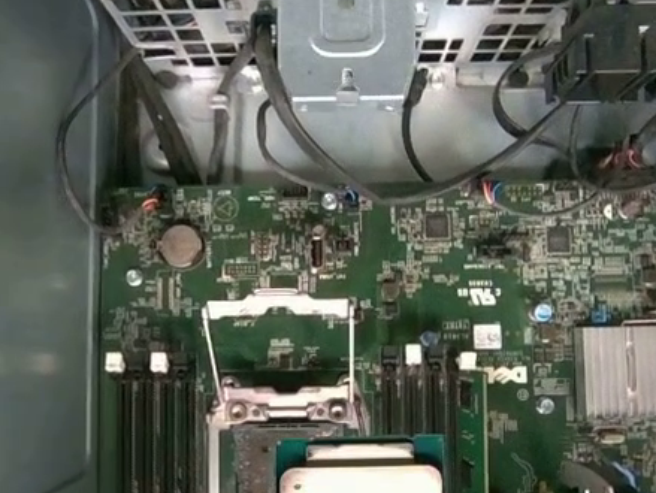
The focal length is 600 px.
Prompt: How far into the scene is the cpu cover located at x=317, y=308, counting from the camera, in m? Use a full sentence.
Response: The z-distance from the camera to the cpu cover located at x=317, y=308 is 0.279 m.

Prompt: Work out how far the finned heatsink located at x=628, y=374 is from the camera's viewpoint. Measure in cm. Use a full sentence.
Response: The finned heatsink located at x=628, y=374 has a depth from the camera of 26.5 cm.

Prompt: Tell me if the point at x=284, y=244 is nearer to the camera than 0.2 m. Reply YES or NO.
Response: NO

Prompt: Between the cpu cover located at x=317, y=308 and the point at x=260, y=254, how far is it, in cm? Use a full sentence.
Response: The distance from the point at x=260, y=254 to the cpu cover located at x=317, y=308 is 3.8 cm.

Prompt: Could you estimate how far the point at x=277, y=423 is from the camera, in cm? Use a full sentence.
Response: The estimated depth of the point at x=277, y=423 from the camera is 27.1 cm.

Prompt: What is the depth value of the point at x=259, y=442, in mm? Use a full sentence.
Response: Seen from the camera, the point at x=259, y=442 lies at a depth of 269 mm.

